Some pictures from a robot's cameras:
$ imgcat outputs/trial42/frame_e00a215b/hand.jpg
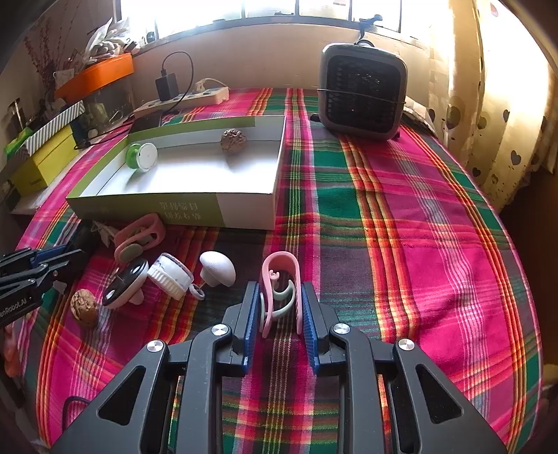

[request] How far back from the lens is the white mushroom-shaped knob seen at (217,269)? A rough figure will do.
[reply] 117 mm.
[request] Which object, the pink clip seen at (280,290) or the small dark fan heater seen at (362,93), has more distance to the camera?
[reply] The small dark fan heater.
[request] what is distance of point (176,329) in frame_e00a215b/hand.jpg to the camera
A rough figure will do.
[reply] 113 mm.
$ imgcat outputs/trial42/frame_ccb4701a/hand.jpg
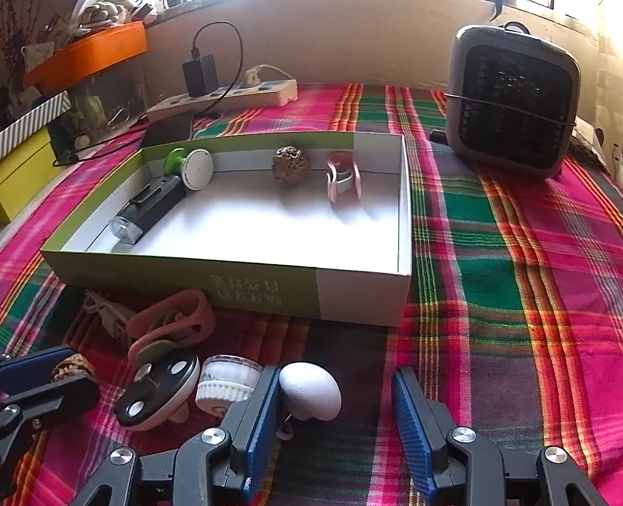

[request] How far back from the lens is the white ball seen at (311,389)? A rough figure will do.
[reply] 102 mm.
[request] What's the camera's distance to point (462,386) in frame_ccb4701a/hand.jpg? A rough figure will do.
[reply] 116 mm.
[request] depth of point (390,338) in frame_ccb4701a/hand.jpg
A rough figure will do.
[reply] 139 mm.
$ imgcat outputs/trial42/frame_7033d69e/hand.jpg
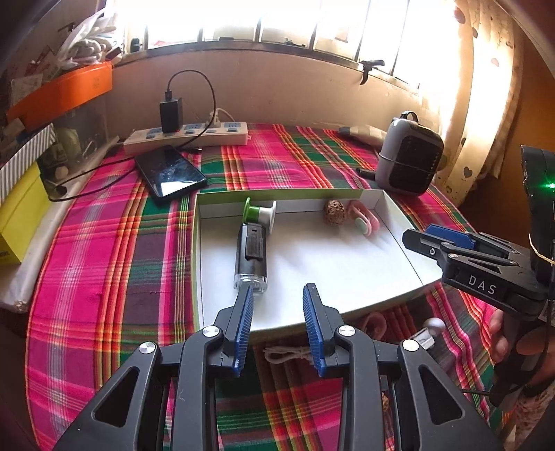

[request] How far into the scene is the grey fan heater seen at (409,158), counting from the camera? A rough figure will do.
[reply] 282 mm.
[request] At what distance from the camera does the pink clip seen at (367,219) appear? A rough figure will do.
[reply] 243 mm.
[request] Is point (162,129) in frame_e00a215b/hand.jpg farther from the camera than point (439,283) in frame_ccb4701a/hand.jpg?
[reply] Yes.
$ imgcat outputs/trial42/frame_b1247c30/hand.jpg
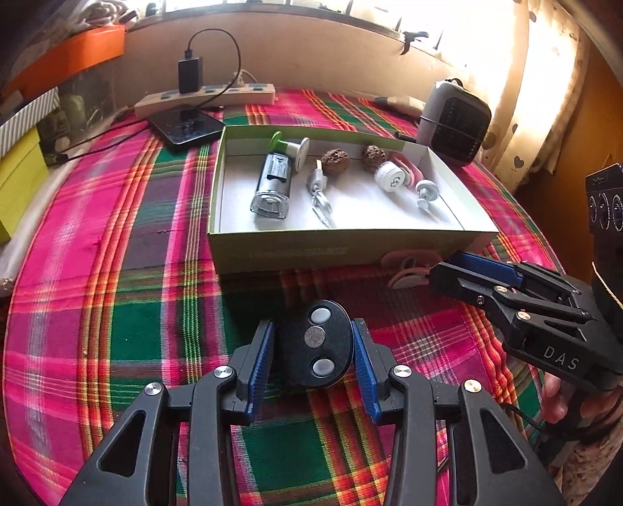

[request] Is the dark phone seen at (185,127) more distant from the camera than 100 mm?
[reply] Yes.
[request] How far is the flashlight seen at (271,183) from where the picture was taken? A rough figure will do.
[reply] 165 mm.
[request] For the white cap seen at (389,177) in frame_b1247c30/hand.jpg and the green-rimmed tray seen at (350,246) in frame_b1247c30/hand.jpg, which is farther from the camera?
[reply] The white cap.
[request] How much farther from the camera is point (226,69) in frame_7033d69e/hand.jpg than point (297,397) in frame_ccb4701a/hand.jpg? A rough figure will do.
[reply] 287 mm.
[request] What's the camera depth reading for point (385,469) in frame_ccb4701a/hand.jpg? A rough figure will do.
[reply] 96 mm.
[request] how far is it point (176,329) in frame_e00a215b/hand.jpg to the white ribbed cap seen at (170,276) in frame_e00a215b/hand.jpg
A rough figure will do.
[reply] 34 mm.
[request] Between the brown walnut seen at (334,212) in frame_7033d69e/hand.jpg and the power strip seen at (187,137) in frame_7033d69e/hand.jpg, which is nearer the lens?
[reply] The brown walnut.
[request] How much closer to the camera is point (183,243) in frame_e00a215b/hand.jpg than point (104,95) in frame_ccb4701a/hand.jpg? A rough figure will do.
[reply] 317 mm.
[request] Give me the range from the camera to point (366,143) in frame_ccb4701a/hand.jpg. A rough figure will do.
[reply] 231 mm.
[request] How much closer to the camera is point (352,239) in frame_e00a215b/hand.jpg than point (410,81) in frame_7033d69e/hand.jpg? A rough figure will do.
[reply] 316 mm.
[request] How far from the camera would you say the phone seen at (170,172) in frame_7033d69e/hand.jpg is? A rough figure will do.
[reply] 276 mm.
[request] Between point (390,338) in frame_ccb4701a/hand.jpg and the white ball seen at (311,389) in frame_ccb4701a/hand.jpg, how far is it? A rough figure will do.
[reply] 52 mm.
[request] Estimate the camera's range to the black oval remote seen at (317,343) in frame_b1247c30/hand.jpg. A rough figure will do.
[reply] 112 mm.
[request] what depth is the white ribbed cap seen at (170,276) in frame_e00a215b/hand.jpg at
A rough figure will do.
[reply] 112 mm.
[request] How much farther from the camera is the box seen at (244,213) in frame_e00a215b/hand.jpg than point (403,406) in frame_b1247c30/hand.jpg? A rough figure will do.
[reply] 84 mm.
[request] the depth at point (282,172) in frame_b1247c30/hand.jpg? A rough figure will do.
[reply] 175 mm.
